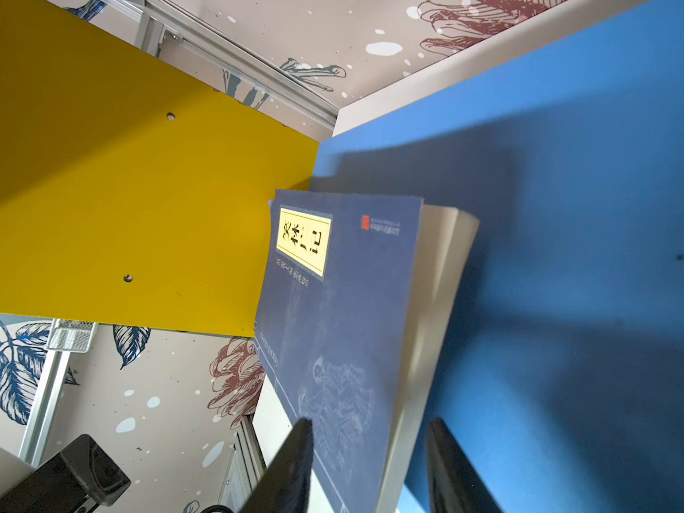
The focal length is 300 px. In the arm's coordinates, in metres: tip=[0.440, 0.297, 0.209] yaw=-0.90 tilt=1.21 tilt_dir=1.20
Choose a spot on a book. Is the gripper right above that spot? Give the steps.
Book: at (366, 261)
Going straight down, the gripper lands at: (402, 431)
Gap right in the image ≈ -0.006 m
Gap up in the image ≈ 0.061 m
Image right, in the arm's axes = (cos(yaw), sin(yaw)) = (cos(-0.90), sin(-0.90)) = (0.622, -0.783)
Image up, in the arm's axes = (-sin(yaw), cos(yaw)) = (0.783, 0.622)
Move = gap right × image right + gap up × image up = -0.006 × (0.622, -0.783) + 0.061 × (0.783, 0.622) = (0.044, 0.043) m
Target = tip + move = (0.440, 0.297) + (0.044, 0.043) = (0.484, 0.340) m
Length of the move = √(0.044² + 0.043²) = 0.062 m
Lined up (within 0.02 m)? 0.062 ≥ 0.02, so no
